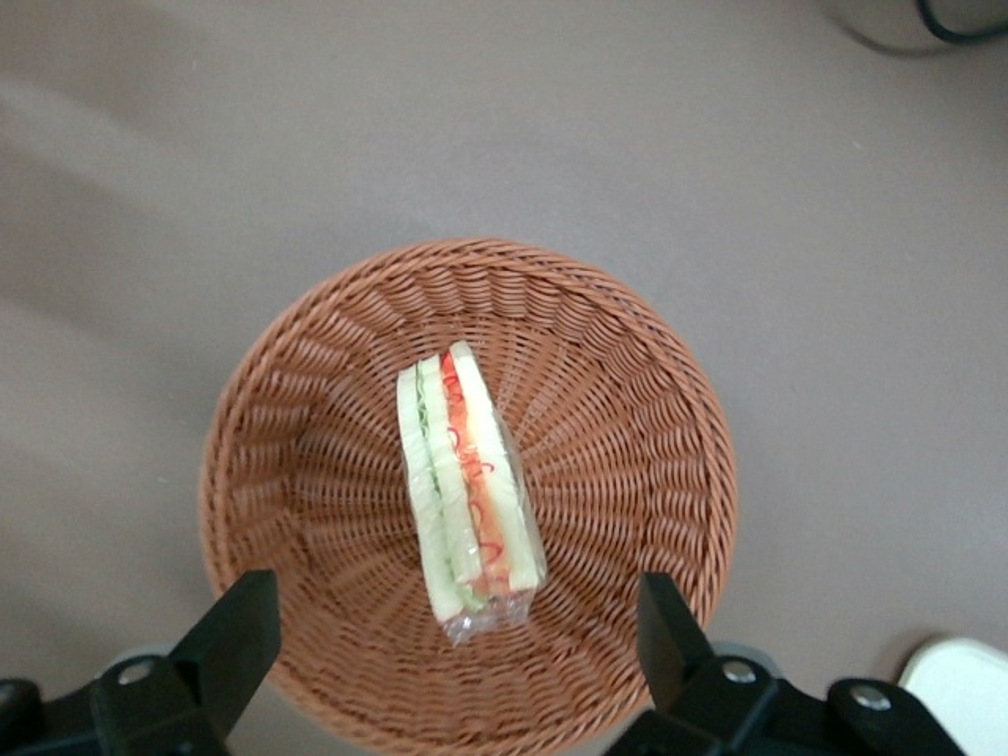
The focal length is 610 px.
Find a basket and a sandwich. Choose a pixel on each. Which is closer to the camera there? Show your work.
Basket: at (630, 410), depth: about 37.7 cm
Sandwich: at (466, 481), depth: about 28.5 cm
Compare the depths: 28.5 < 37.7
Answer: sandwich
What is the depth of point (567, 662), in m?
0.369
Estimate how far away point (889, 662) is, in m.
0.406
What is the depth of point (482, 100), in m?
0.375
